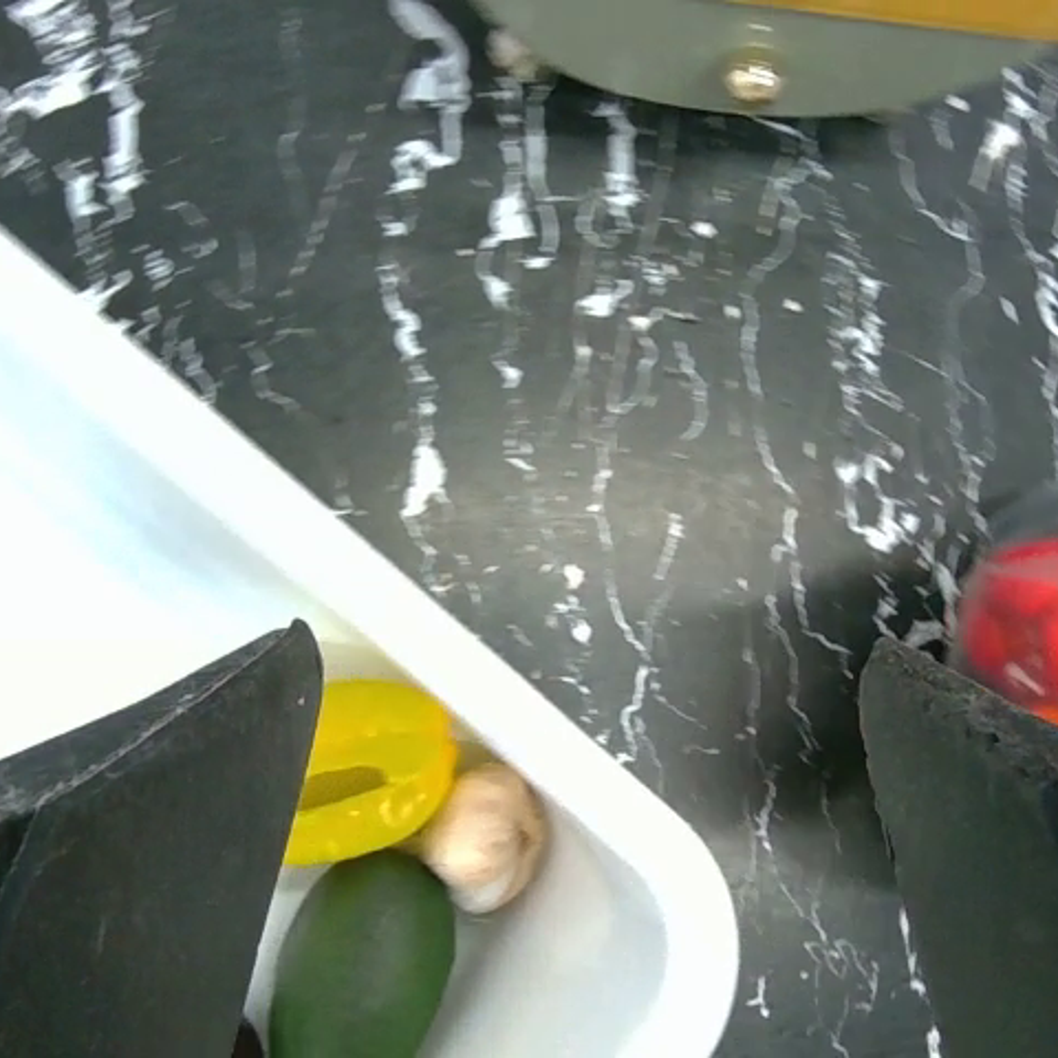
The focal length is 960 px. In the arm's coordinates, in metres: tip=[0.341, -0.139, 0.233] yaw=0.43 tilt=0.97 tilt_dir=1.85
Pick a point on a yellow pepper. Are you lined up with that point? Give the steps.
Yellow pepper: pixel (384, 750)
Spot straight below the gripper: (473, 631)
Error right in the picture ≈ -0.032 m
Error up in the picture ≈ -0.037 m
Picture right, in the arm's axes = (cos(yaw), sin(yaw)) = (cos(0.43), sin(0.43)) = (0.909, 0.417)
Picture up, in the arm's axes = (-sin(yaw), cos(yaw)) = (-0.417, 0.909)
Move = error right · picture right + error up · picture up = -0.032 · (0.909, 0.417) + (-0.037) · (-0.417, 0.909) = (-0.014, -0.047) m
Goal = tip + move = (0.341, -0.139) + (-0.014, -0.047) = (0.327, -0.186) m
Distance to move = √((-0.014)² + (-0.047)²) = 0.049 m
Lined up (within 0.02 m)? 0.049 ≥ 0.02, so no
